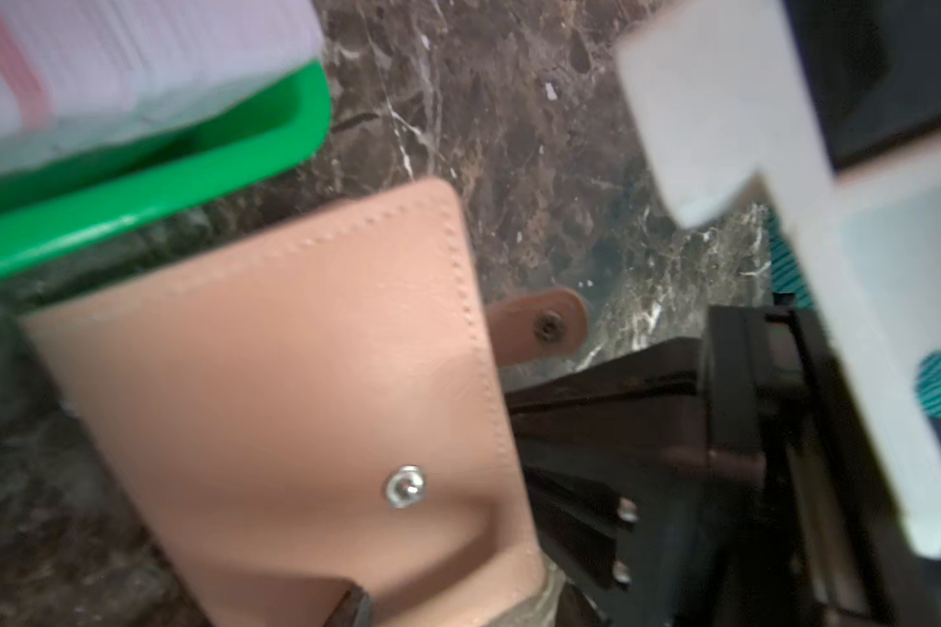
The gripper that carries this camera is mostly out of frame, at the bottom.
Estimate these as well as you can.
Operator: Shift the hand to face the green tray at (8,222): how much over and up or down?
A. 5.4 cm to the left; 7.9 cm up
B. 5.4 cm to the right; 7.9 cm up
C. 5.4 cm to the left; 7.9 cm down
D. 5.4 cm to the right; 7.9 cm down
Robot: A. 5.4 cm to the left; 7.9 cm up
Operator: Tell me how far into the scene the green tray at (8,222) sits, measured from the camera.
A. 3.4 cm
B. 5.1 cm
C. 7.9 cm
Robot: B. 5.1 cm
